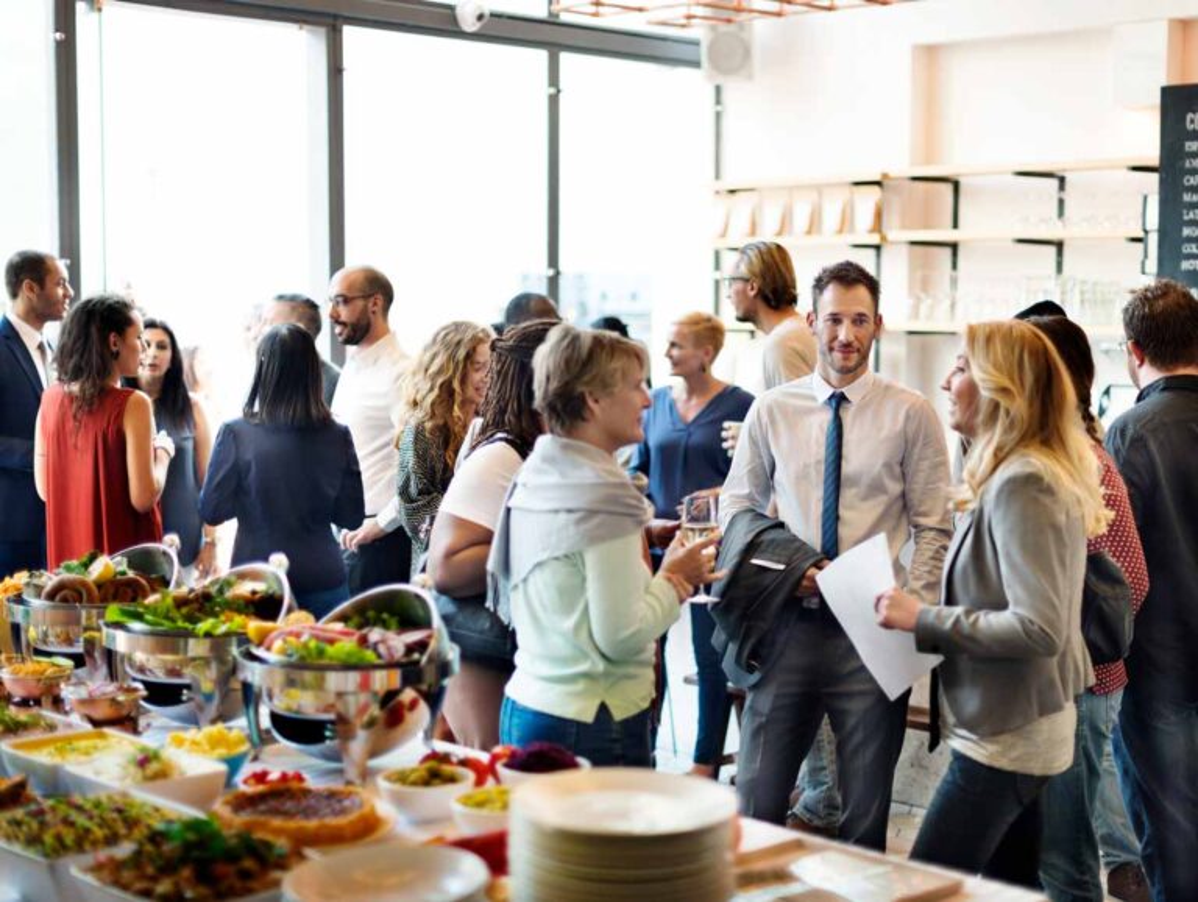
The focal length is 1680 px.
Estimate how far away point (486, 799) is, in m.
2.316
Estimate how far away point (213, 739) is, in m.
2.684
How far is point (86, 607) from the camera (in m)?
3.264
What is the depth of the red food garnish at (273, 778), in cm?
249.8
